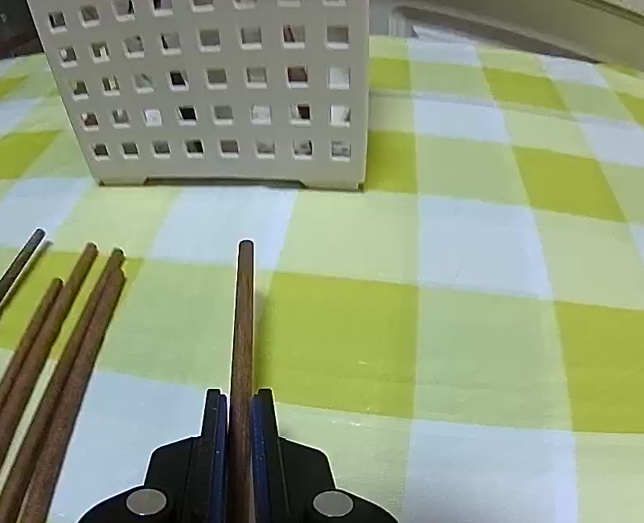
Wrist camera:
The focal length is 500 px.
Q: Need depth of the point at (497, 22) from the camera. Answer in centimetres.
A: 45.3
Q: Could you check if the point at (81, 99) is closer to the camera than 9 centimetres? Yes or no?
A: No
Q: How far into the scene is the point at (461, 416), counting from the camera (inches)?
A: 6.0
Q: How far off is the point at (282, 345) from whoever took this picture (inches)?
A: 6.8
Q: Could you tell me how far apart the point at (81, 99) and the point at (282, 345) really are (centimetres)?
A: 14.8
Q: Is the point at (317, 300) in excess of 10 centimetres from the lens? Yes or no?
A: Yes
